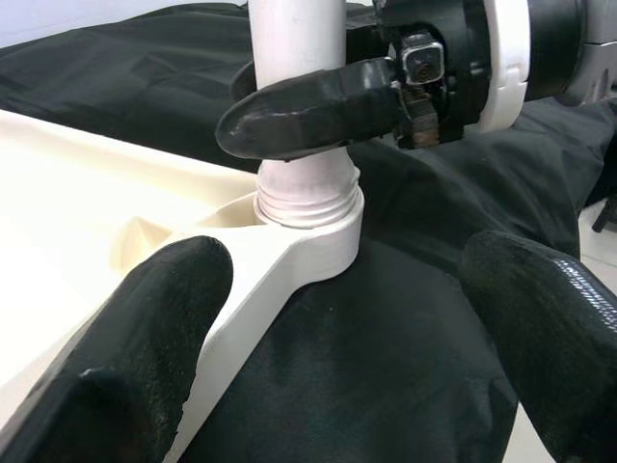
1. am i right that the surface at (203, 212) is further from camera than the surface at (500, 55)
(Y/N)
Y.
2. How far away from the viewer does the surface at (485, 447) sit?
134 mm.
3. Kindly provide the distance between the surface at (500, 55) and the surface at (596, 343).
92 mm.
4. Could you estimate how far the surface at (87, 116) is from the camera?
294 mm.
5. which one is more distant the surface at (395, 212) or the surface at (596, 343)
The surface at (395, 212).
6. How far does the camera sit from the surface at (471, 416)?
142 mm.
